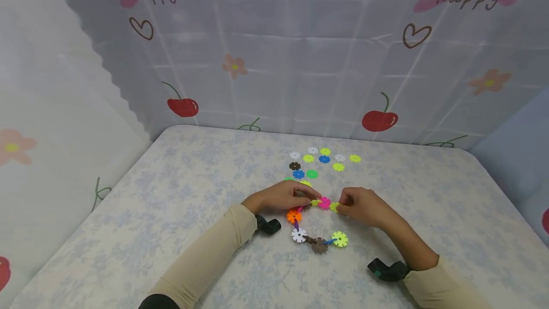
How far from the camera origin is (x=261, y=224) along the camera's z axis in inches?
16.79

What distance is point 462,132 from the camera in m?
0.602

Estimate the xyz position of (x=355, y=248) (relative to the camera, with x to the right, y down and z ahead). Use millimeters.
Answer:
(172, 216, 422)

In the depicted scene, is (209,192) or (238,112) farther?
(238,112)

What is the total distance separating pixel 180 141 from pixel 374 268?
63.6 cm

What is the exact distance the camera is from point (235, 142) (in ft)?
2.187

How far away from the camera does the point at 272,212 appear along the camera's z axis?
0.487 meters

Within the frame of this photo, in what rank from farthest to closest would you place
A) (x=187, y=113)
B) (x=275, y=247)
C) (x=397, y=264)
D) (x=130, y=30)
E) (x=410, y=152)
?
(x=187, y=113), (x=410, y=152), (x=130, y=30), (x=275, y=247), (x=397, y=264)

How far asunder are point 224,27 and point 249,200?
0.441 meters

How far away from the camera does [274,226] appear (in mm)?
435

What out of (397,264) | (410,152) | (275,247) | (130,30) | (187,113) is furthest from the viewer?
(187,113)

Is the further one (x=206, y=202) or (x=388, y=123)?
(x=388, y=123)

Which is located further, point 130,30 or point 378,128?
point 378,128

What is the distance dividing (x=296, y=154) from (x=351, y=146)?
0.177m

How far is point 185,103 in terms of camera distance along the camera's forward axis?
662mm

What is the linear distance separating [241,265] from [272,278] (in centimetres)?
6.7

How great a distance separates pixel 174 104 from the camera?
659 millimetres

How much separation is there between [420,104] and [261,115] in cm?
44.5

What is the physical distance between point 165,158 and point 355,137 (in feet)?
1.966

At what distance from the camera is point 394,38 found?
1.421 feet

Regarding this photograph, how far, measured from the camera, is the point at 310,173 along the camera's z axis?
573mm

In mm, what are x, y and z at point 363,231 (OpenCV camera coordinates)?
(198, 187, 447)

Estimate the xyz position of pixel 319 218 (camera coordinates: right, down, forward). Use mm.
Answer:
(108, 165, 477)
